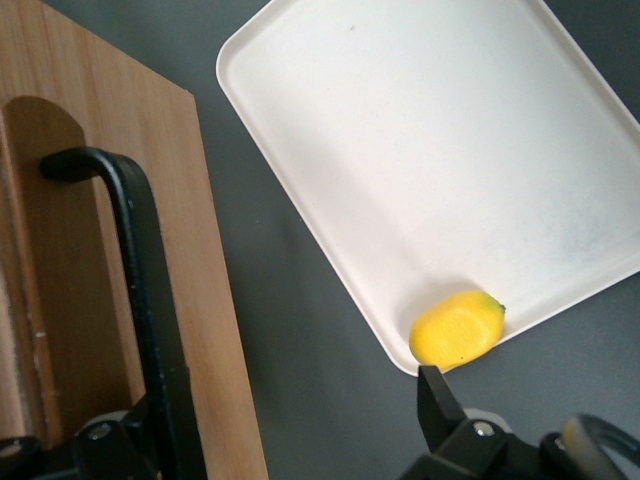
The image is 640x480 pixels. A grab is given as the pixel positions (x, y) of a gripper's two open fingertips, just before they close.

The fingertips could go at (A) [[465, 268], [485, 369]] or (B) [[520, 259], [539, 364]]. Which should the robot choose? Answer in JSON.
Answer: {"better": "A", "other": "misses"}

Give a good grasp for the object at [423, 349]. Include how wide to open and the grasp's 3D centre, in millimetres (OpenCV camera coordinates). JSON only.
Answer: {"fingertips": [[432, 290], [479, 359]], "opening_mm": 71, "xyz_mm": [115, 74, 337]}

